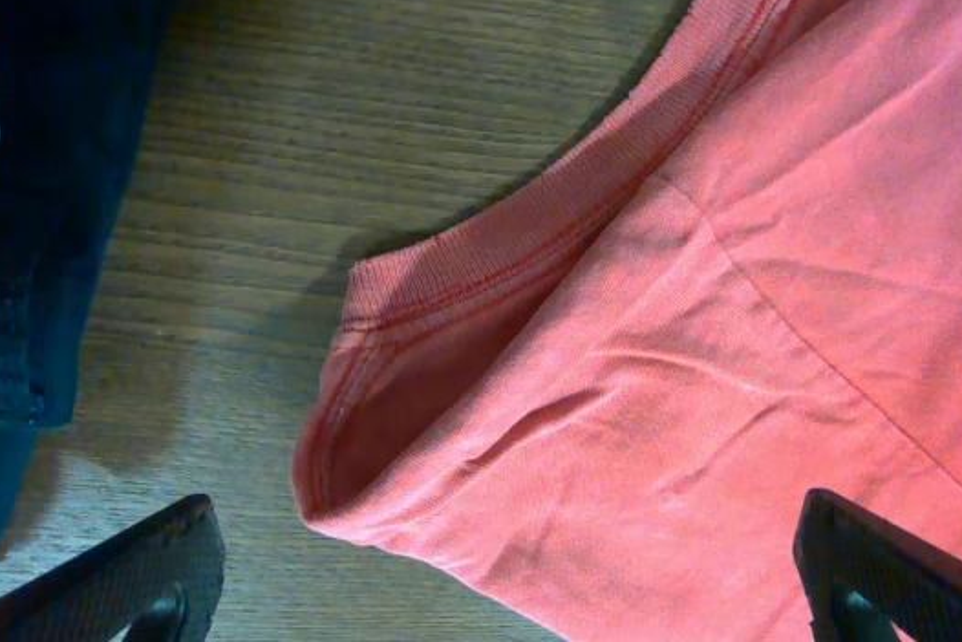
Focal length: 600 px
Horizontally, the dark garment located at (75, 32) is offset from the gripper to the left.
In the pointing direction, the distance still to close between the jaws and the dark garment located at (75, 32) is 0.052 m.
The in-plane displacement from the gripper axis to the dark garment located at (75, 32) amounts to 0.082 m to the left and 0.071 m up.
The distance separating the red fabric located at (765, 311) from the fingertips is 0.105 m.
